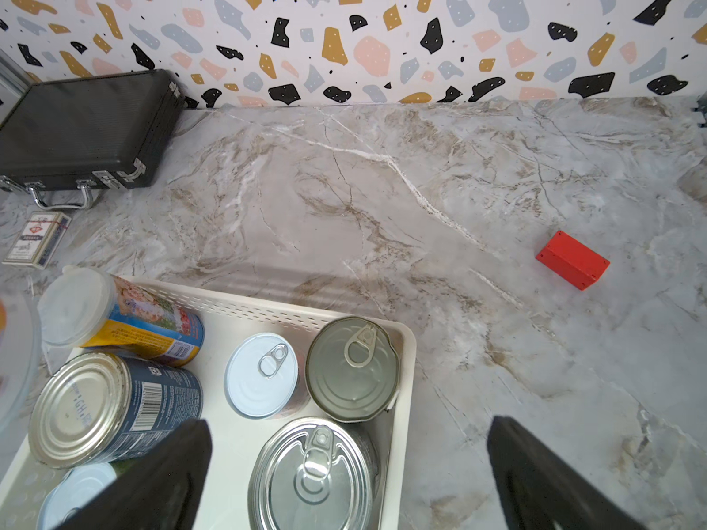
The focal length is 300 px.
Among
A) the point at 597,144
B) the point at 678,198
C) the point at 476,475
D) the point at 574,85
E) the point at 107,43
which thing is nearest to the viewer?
the point at 476,475

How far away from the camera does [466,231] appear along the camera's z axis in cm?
38.8

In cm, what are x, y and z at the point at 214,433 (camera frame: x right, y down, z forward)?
(-15.5, 17.4, 33.0)

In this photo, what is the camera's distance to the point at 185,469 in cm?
8.4

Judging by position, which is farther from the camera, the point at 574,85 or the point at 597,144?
the point at 574,85

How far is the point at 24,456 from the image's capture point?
26.7cm

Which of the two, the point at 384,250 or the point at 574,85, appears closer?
the point at 384,250

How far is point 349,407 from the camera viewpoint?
8.74 inches

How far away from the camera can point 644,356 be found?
305 mm

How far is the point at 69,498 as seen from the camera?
26.6 cm

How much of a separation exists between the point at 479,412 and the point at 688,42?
52.8 centimetres

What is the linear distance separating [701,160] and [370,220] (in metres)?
0.429

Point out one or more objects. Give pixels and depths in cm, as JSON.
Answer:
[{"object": "small red block", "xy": [573, 259], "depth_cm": 32.5}, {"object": "plastic-lidded blue-and-orange can", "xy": [117, 316], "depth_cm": 25.9}]

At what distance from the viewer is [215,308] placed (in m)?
0.345

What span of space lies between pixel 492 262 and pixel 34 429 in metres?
0.469

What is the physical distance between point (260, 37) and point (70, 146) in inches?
13.63

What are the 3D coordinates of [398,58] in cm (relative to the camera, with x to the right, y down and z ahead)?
(7.0, -30.2, 46.7)

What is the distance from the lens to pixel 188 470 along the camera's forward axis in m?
0.085
